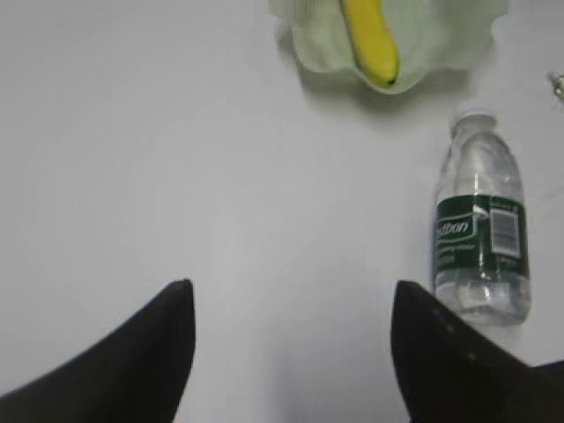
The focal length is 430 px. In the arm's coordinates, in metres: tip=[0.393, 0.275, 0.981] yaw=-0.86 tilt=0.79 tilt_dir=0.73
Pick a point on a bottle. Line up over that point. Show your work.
Bottle: pixel (480, 266)
Where the gripper would land: (291, 365)
Error right in the image: about 0.123 m
Error up in the image: about 0.058 m
Image right, in the arm's axes = (cos(yaw), sin(yaw)) = (cos(-0.86), sin(-0.86)) = (0.652, -0.758)
Image up, in the arm's axes = (-sin(yaw), cos(yaw)) = (0.758, 0.652)
Move = error right * image right + error up * image up = 0.123 * (0.652, -0.758) + 0.058 * (0.758, 0.652) = (0.124, -0.055) m
Goal = tip + move = (0.393, 0.275) + (0.124, -0.055) = (0.517, 0.220) m
Distance to move = sqrt(0.124^2 + (-0.055)^2) = 0.136 m
Lined up to begin with (within 0.02 m)? 0.136 >= 0.02, so no
